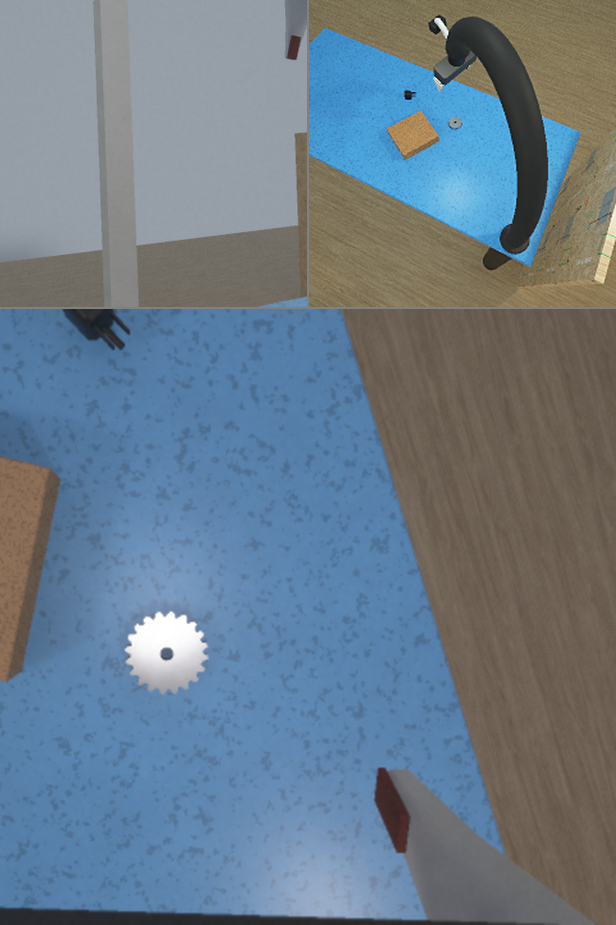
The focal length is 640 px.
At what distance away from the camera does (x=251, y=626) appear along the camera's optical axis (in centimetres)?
41.2

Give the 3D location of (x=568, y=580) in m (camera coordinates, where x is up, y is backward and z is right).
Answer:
(0.068, -1.268, 0.479)

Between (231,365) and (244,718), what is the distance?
227 mm

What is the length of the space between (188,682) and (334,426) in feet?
0.625

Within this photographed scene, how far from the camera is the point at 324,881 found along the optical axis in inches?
17.12

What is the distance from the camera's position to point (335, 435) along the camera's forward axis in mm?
417

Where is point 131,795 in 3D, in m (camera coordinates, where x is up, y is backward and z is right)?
(-0.116, -0.401, -0.115)

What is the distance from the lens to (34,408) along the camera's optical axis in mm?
372

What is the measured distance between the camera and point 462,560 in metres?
1.217

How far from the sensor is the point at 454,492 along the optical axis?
3.953 feet

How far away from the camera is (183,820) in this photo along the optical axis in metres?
0.410

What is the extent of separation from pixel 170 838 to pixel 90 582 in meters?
0.176

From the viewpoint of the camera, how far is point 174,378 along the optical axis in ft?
1.283

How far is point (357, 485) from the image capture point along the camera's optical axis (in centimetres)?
42.3

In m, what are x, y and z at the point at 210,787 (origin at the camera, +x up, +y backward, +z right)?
(-0.112, -0.413, -0.065)
